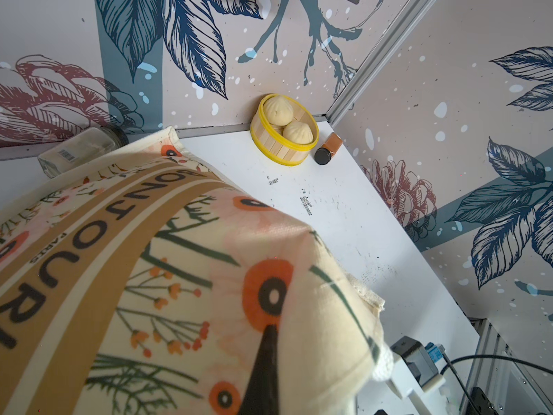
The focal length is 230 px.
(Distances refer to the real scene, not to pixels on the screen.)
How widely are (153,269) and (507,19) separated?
75.3 cm

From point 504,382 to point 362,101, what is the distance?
78.6 centimetres

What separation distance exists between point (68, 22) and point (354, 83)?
2.261ft

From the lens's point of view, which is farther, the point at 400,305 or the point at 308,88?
the point at 308,88

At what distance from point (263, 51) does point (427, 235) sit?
0.663 m

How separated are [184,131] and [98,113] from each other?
14.8 cm

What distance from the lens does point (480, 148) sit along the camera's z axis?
558mm

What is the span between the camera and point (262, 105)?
0.535 m

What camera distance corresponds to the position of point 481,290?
64.7cm

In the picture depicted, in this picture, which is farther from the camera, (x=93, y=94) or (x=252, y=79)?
(x=252, y=79)

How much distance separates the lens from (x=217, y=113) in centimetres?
53.6

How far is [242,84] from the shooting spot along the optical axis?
20.11 inches

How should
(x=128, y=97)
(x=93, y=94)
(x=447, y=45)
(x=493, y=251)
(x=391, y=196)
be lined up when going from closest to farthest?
(x=93, y=94) → (x=128, y=97) → (x=447, y=45) → (x=493, y=251) → (x=391, y=196)

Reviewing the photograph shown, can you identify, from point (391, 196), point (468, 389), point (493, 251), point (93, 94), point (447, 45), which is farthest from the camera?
point (391, 196)

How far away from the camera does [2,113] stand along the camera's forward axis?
0.314 m

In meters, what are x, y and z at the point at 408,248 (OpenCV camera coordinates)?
(0.365, 0.105, 0.646)

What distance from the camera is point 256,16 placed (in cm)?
40.4

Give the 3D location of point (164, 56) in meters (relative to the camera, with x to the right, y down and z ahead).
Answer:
(-0.182, -0.229, 0.374)

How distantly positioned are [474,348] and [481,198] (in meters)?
0.349

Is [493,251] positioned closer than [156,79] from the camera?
No

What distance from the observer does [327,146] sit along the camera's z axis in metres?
0.621

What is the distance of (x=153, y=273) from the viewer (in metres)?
0.121

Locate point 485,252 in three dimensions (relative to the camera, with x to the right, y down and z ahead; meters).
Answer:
(0.551, 0.111, 0.612)
